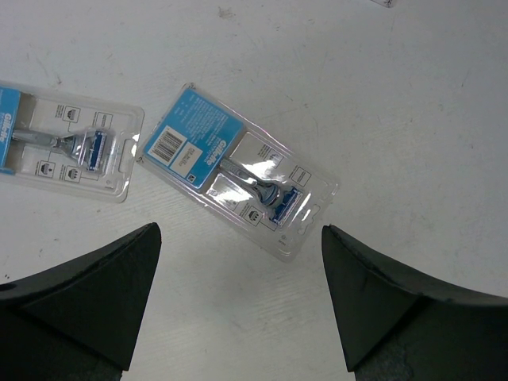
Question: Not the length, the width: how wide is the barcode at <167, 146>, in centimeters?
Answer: 2.1 cm

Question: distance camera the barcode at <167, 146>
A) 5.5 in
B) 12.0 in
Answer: B

